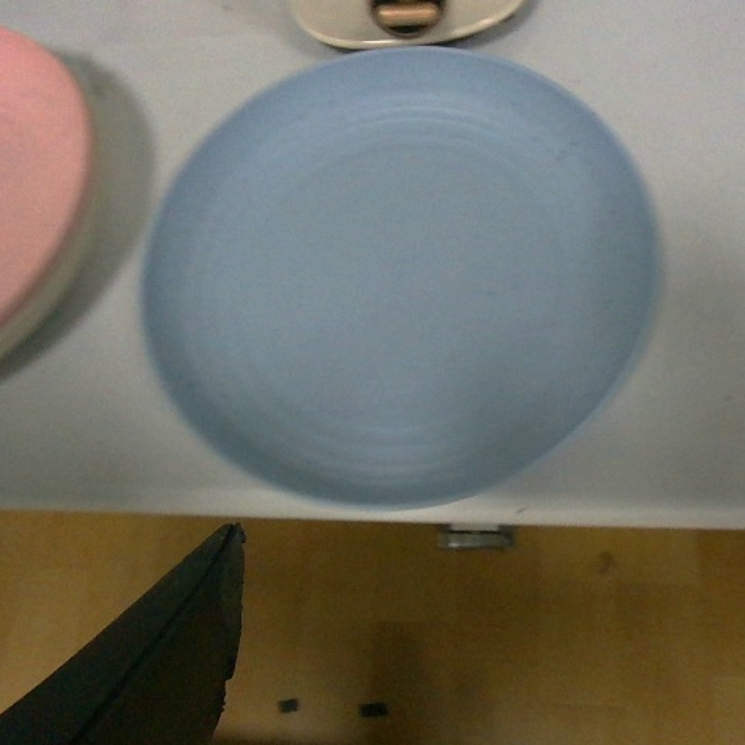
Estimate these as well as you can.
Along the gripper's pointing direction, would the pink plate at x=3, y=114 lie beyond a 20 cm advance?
Yes

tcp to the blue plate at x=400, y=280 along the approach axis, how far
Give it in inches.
7.7 in

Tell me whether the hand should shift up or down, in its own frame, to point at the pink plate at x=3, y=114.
Up

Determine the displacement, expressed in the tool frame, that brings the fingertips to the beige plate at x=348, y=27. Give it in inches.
1.9 in to the left, 2.7 in up and 11.4 in forward

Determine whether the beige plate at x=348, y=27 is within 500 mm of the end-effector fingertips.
Yes

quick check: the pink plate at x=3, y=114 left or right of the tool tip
Left

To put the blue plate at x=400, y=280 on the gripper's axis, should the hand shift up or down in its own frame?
Down

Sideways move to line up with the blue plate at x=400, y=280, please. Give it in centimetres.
1.9 cm to the left

